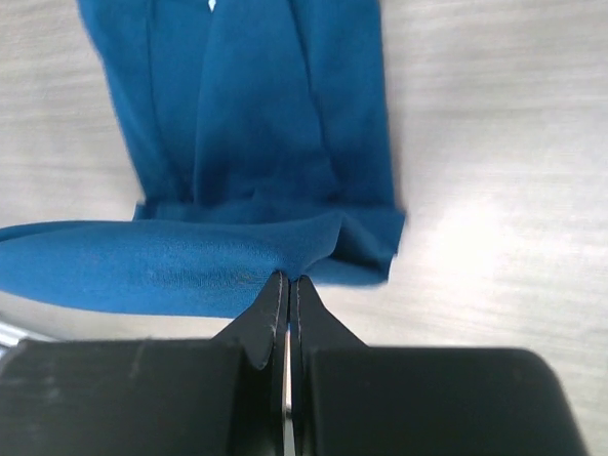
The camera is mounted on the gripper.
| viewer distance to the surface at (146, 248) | 6.7 in |
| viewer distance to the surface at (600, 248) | 9.3 in |
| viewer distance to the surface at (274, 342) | 3.2 in |
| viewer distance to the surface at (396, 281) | 11.8 in |
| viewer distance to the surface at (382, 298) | 12.1 in |
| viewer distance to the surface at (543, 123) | 8.9 in |
